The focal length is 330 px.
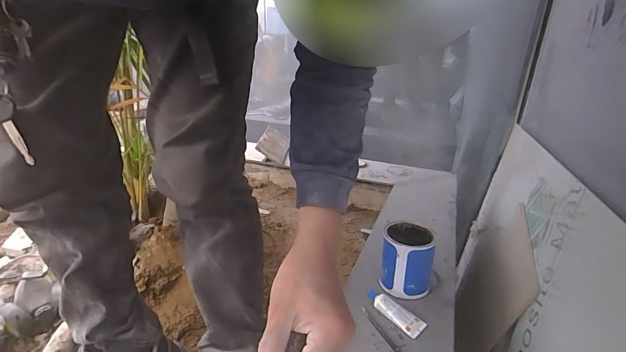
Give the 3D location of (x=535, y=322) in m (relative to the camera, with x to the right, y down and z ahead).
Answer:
(0.471, 0.311, 0.703)

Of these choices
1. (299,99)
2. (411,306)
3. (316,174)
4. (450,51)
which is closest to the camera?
(316,174)

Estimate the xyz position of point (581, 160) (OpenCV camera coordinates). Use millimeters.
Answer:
(595, -34, 737)

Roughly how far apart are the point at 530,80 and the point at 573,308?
987 millimetres

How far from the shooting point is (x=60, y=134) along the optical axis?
39.8 centimetres

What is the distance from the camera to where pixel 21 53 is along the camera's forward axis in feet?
1.185

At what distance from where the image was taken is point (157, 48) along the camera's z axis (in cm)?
41.5

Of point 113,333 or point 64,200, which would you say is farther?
point 113,333

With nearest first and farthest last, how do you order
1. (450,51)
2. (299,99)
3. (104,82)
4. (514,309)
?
(299,99)
(104,82)
(514,309)
(450,51)

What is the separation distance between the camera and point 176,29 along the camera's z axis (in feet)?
1.311

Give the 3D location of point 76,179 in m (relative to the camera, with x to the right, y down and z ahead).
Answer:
(-0.296, 0.005, 0.416)

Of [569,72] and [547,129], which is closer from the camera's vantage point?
[569,72]

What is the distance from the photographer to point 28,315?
70.9cm

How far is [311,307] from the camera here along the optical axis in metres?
0.284

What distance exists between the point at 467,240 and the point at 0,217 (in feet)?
5.867

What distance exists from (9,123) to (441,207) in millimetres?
1015

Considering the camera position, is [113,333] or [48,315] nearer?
[113,333]

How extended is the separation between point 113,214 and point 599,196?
82.2 cm

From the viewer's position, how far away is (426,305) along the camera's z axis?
0.638 metres

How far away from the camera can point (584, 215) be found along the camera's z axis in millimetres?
637

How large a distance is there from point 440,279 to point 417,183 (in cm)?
56.6

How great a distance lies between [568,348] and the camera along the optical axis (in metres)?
0.589

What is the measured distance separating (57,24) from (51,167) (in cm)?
16.5
